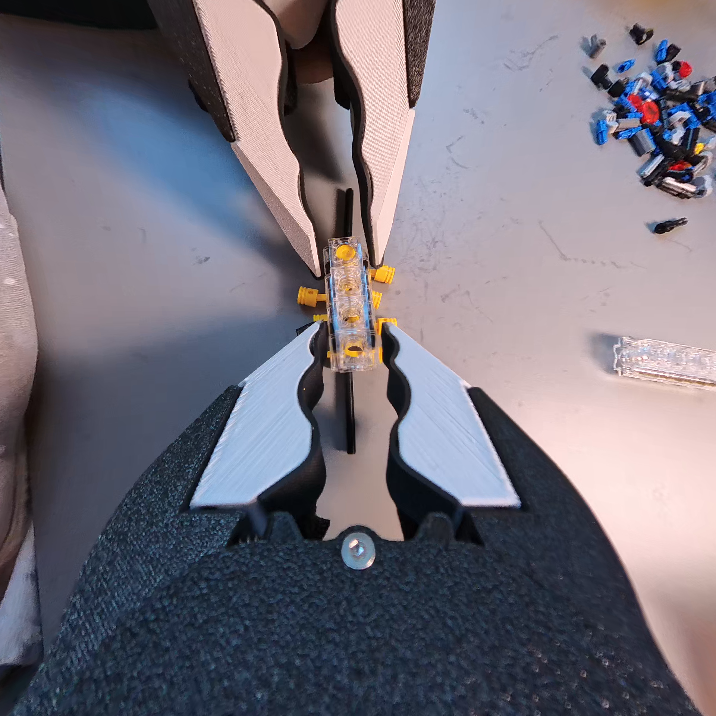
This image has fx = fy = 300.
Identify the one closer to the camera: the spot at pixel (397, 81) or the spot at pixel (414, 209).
The spot at pixel (397, 81).

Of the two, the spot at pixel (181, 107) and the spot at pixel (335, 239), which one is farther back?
The spot at pixel (181, 107).

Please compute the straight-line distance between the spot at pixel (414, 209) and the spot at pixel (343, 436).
~14.4 cm.

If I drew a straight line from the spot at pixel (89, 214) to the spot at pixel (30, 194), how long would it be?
~3.0 cm.

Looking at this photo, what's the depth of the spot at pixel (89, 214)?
~16.0 cm.

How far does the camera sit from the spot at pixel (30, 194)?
~15.7 cm.

